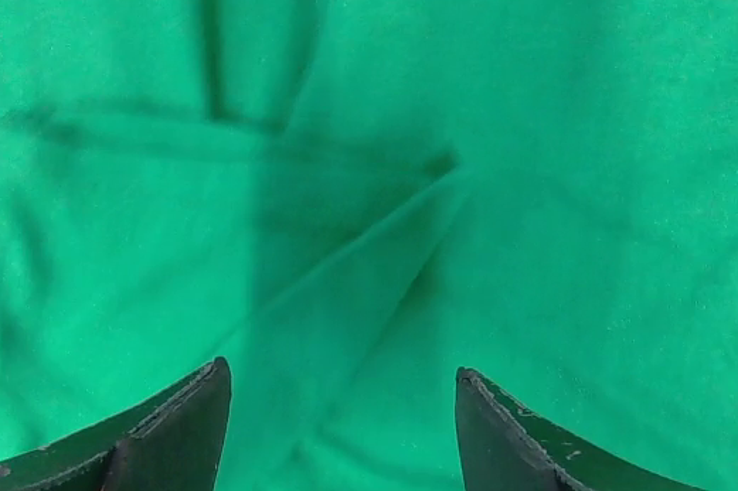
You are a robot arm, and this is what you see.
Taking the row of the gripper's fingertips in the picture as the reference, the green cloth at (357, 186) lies above it.
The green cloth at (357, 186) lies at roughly 19 cm from the camera.
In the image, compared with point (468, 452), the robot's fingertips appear higher.
